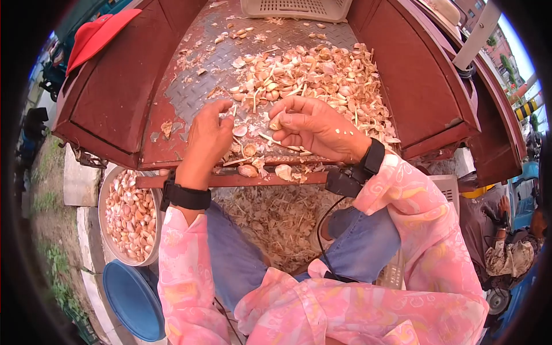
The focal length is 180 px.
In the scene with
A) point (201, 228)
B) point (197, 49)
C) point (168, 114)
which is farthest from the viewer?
point (197, 49)

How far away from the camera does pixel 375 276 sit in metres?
0.322

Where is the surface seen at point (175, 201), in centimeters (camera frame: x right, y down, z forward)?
(-13.9, 3.2, 19.7)

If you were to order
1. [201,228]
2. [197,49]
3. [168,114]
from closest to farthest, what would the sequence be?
[201,228] → [168,114] → [197,49]

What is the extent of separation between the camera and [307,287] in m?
0.268

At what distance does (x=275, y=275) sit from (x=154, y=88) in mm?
576

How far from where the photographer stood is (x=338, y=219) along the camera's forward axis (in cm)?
51.2

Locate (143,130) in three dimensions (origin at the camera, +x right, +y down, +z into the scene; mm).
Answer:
(-323, -106, 306)

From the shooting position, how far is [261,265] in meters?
0.402

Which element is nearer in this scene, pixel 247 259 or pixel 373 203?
pixel 373 203

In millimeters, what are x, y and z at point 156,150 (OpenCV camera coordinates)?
(-276, -55, 313)

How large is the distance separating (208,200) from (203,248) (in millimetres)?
74

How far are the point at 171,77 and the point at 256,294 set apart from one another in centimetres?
59.4

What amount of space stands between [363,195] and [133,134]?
1.504 ft

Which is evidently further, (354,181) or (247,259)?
(247,259)

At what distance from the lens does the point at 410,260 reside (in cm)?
21.7

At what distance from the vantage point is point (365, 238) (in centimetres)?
32.1

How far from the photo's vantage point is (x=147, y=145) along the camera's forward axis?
312mm

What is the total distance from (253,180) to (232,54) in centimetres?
36.0

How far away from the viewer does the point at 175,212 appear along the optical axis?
18.9 centimetres

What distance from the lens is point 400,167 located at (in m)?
0.208

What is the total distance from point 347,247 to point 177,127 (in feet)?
1.502
